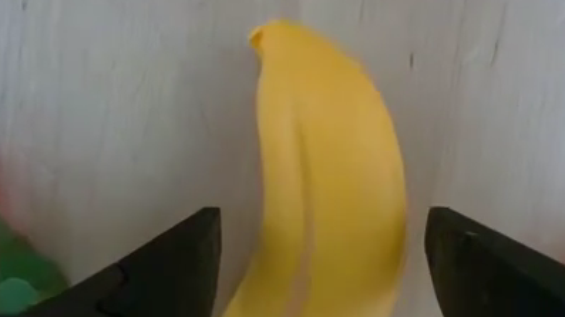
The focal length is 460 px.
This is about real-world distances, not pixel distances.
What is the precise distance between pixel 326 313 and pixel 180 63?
2.76 inches

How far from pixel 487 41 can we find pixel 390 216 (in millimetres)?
62

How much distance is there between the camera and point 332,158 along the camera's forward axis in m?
0.098

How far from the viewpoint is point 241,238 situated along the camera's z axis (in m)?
0.120

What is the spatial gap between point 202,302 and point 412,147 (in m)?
0.069

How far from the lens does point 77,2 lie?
114 mm

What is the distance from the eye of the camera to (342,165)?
9.8cm

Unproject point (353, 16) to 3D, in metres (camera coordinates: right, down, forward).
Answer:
(0.019, -0.038, 0.123)

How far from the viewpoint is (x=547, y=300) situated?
0.067 m

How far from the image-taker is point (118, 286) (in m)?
0.066

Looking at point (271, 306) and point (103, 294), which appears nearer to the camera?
point (103, 294)

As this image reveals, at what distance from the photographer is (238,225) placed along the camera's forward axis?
120 mm

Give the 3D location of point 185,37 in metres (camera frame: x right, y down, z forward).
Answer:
(-0.025, -0.031, 0.118)

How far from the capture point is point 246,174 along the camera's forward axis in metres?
0.120

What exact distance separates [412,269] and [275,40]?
70 millimetres

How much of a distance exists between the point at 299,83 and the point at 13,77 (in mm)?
73

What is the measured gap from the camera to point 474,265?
0.253 ft

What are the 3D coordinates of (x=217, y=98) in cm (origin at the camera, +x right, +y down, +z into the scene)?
(-1.7, -1.5, 11.9)

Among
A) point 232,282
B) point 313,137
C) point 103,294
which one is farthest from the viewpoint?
point 232,282

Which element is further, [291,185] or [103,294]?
[291,185]

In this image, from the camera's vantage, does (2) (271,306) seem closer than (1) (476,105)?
Yes

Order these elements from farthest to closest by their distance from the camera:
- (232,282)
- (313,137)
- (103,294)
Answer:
(232,282)
(313,137)
(103,294)
